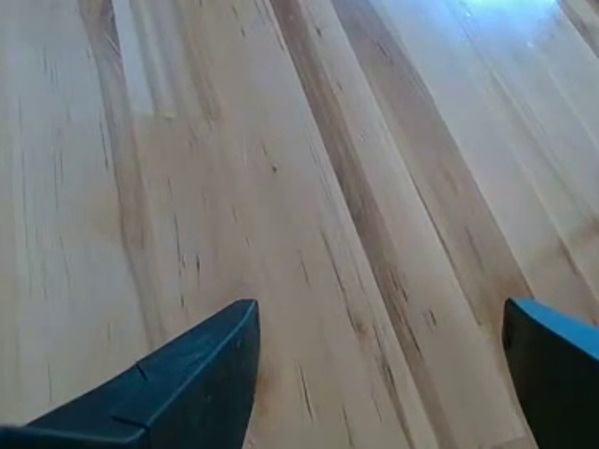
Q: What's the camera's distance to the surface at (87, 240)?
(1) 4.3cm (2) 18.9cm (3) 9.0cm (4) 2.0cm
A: (2)
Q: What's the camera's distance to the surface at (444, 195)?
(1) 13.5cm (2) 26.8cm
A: (2)
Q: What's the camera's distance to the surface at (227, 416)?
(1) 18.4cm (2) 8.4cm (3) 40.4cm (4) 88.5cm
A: (2)
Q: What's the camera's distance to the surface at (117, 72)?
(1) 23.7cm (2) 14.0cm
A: (1)
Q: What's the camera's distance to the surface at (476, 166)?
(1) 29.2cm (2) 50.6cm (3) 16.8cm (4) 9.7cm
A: (1)
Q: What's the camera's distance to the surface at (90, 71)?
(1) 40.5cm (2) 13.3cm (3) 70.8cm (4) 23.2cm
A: (4)
